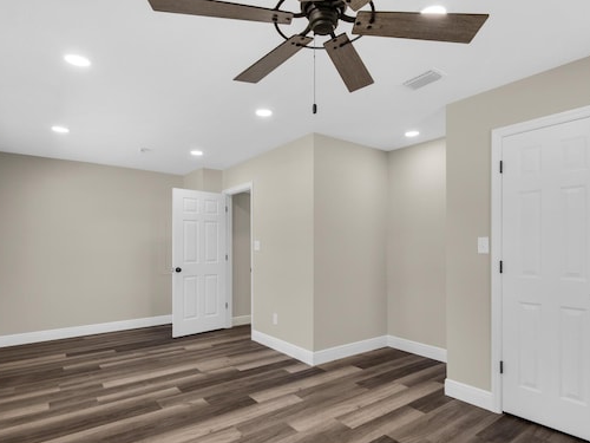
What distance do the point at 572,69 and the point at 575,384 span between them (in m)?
2.14

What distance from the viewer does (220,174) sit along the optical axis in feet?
19.8

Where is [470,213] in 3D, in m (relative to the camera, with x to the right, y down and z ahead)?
(1.45, -0.07, 3.03)

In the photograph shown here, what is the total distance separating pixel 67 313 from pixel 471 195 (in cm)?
546

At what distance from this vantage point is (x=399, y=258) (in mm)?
4564

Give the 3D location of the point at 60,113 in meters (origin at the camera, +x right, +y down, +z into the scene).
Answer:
(-2.20, -1.01, 3.59)

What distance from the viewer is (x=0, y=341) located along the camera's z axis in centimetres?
489

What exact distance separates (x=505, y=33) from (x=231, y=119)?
240cm

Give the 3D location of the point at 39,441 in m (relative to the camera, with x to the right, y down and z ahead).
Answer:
(-1.73, 1.49, 2.52)

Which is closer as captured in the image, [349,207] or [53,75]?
[53,75]

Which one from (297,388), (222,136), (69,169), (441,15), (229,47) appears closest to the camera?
(441,15)

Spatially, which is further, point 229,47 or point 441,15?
point 229,47

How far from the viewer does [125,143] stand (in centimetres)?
458

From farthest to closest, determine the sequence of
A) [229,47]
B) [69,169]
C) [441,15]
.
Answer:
[69,169] > [229,47] > [441,15]

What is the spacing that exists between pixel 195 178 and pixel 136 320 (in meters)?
2.43

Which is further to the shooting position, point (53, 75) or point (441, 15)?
point (53, 75)

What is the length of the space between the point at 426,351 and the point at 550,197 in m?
2.36

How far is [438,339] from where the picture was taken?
4126 millimetres

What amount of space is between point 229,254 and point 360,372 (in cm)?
295

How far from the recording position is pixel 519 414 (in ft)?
8.78

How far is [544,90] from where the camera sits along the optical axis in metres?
2.65

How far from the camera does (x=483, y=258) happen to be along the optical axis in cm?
293

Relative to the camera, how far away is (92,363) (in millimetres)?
4186
